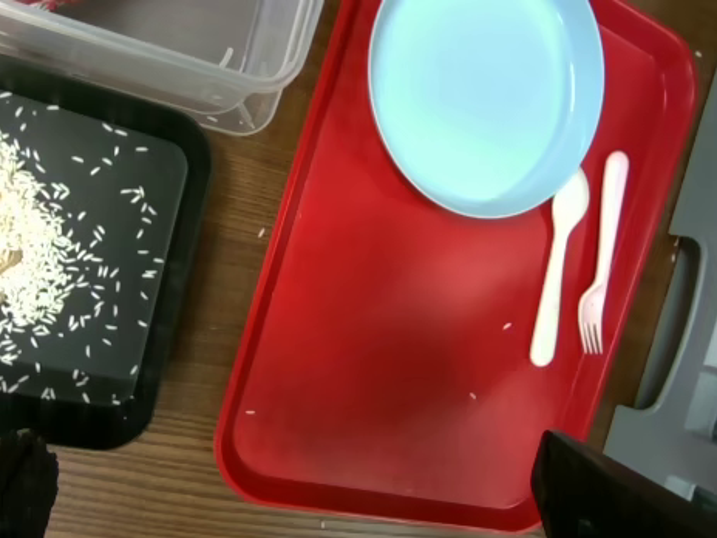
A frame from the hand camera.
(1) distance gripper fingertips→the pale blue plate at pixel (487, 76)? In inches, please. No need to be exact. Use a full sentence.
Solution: The pale blue plate at pixel (487, 76) lies roughly 13 inches from the fingertips.
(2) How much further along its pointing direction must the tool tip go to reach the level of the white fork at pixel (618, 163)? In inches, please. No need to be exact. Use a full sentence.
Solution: Depth-wise, along the approach, the white fork at pixel (618, 163) lies in front of the fingers by 12 inches.
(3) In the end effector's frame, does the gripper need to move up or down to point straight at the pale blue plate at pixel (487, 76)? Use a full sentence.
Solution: For pointing at the pale blue plate at pixel (487, 76), the required vertical shift in the gripper's frame is up.
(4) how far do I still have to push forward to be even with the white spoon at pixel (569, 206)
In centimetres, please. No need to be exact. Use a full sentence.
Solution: The gripper's remaining advance to be level with the white spoon at pixel (569, 206) is 29 centimetres.
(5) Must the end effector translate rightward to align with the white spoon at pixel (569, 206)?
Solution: Yes.
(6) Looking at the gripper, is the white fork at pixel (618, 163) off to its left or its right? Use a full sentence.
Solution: Relative to my fingers, the white fork at pixel (618, 163) is on my right.
